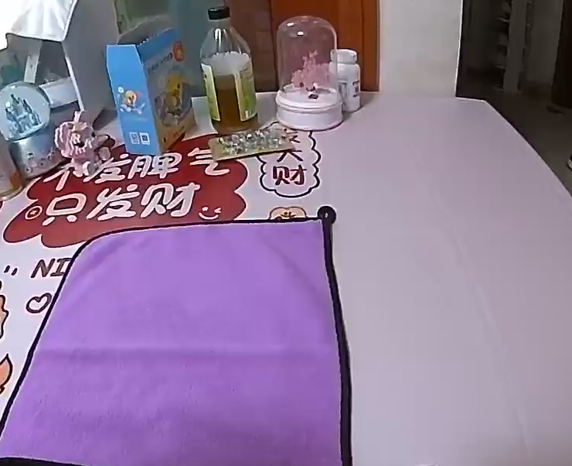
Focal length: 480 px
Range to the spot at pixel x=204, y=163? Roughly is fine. 66 centimeters
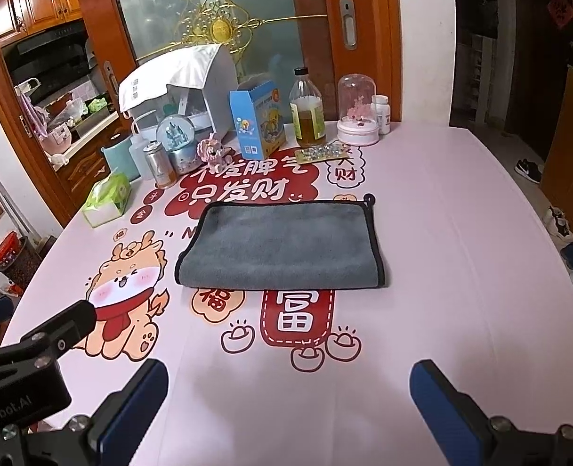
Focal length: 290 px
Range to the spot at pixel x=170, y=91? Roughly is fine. 65 centimeters
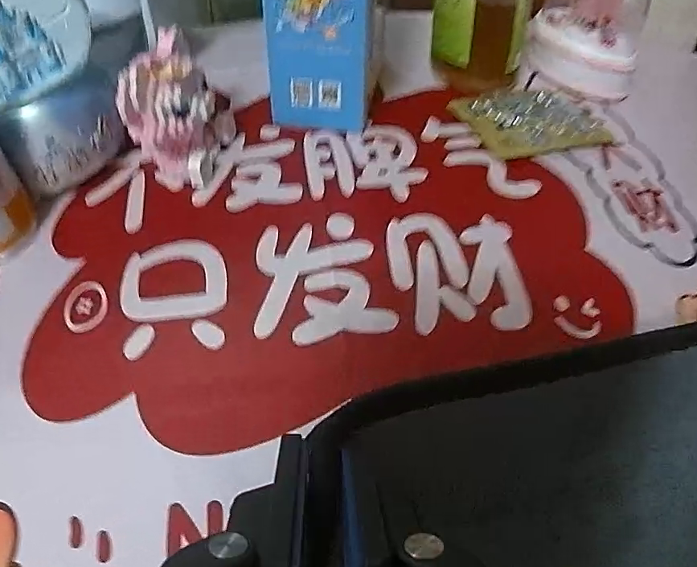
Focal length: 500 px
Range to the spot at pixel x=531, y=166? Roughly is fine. 31 centimeters
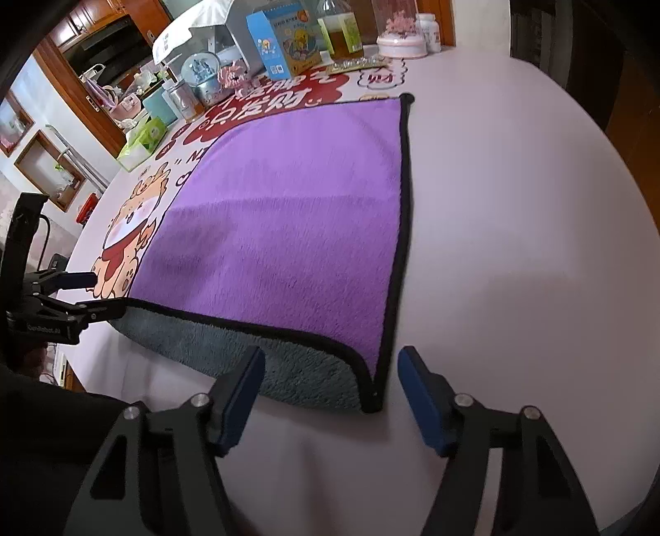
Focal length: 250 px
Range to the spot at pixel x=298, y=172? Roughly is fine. 23 centimeters
